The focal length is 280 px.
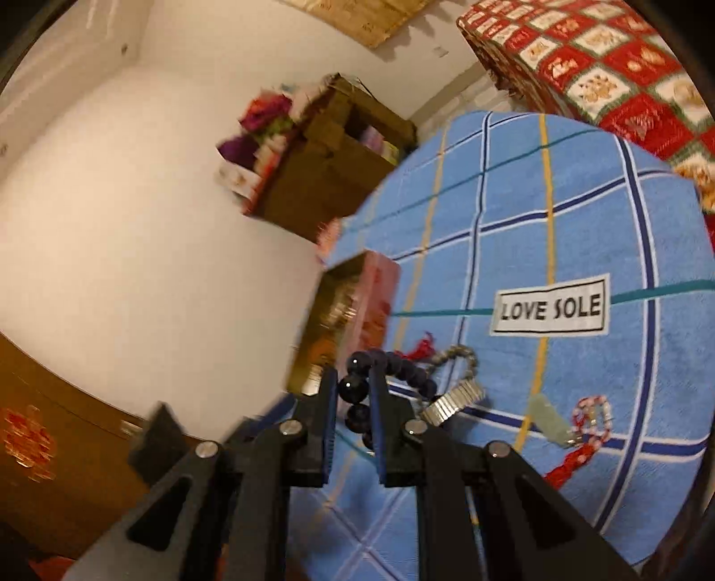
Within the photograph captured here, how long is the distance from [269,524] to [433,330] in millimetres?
226

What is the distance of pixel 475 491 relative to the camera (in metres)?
0.057

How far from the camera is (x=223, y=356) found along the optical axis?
1180 millimetres

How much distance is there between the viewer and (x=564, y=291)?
0.455 ft

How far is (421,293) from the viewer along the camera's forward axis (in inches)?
11.01

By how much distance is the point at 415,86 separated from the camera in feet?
5.103

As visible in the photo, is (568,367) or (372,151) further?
(372,151)

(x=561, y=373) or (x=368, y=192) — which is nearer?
(x=561, y=373)

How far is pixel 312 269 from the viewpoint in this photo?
5.242 ft

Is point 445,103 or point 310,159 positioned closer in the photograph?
point 310,159

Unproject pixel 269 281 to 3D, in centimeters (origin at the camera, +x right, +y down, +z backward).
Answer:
(-42.9, -12.8, -142.6)

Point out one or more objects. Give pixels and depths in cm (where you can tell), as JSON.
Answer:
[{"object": "dark beads", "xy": [353, 385], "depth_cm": 11.8}, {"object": "red-white bead string", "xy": [590, 418]}, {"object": "pale jade pendant", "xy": [548, 414], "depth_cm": 12.0}]

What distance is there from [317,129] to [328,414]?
130.6 cm

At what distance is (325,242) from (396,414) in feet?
4.315

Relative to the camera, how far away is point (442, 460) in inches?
2.47

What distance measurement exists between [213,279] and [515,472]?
55.38 inches

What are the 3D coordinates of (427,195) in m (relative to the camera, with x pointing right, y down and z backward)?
(0.101, -0.142, -0.324)

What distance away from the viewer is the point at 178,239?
118.4cm
